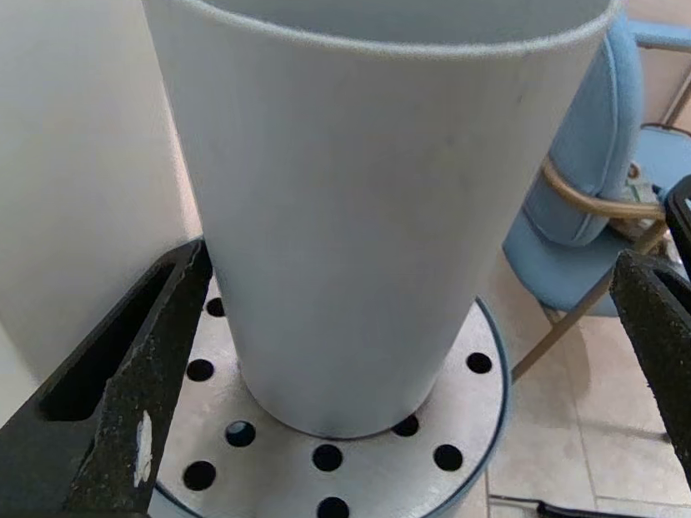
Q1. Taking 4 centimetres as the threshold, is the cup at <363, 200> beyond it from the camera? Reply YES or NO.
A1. YES

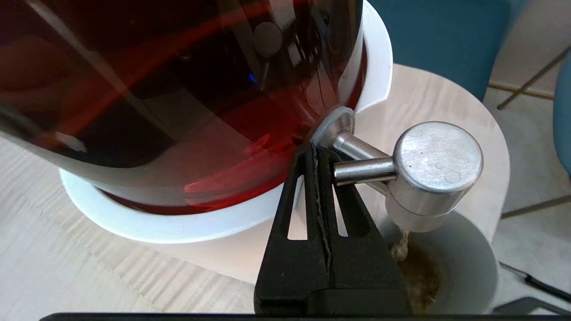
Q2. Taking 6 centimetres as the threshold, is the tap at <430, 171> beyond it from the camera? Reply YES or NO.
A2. YES

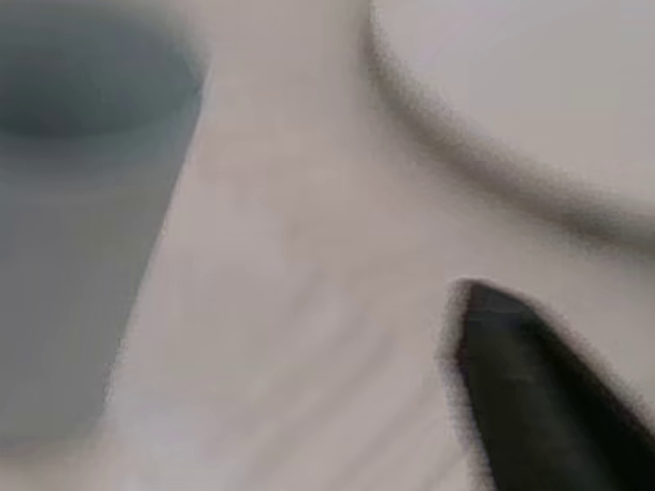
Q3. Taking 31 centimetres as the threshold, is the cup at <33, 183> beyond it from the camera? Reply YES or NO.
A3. NO

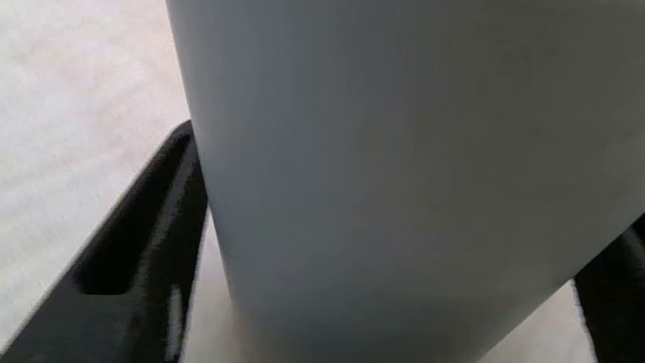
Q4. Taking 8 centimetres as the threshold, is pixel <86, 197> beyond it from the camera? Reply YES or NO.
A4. YES

